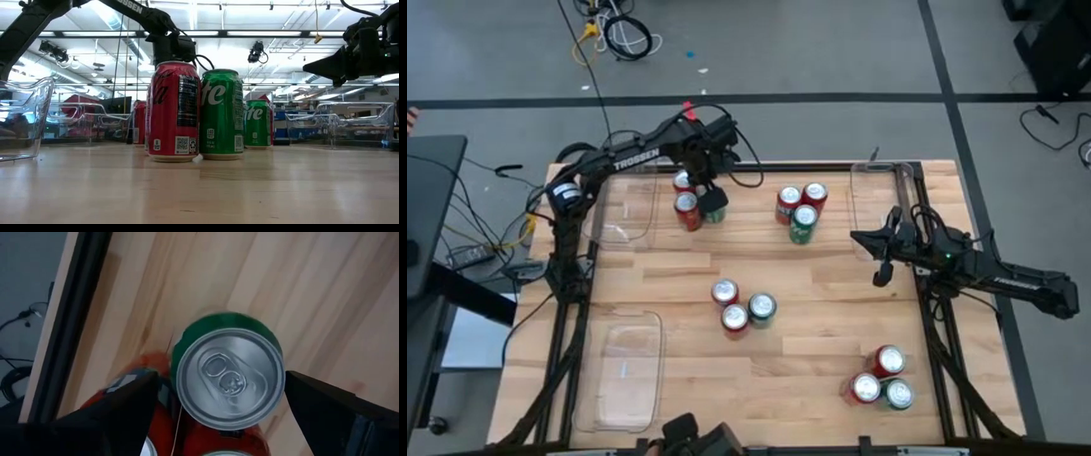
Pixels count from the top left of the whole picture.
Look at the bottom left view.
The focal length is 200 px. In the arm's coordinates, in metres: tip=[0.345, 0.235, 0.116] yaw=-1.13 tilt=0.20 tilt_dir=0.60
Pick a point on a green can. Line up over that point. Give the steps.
Green can: pixel (230, 378)
Where the gripper would land: (219, 381)
Offset right in the picture ≈ 0.004 m
Offset up in the picture ≈ 0.005 m
Picture right, in the arm's axes = (cos(yaw), sin(yaw)) = (cos(-1.13), sin(-1.13)) = (0.427, -0.904)
Picture up, in the arm's axes = (-sin(yaw), cos(yaw)) = (0.904, 0.427)
Move = offset right × picture right + offset up × picture up = 0.004 × (0.427, -0.904) + 0.005 × (0.904, 0.427) = (0.006, -0.001) m
New position = tip + move = (0.345, 0.235) + (0.006, -0.001) = (0.351, 0.234) m
Distance to move = √(0.006² + (-0.001)²) = 0.006 m
Already lined up (within 0.02 m)? 0.006 < 0.02, so yes
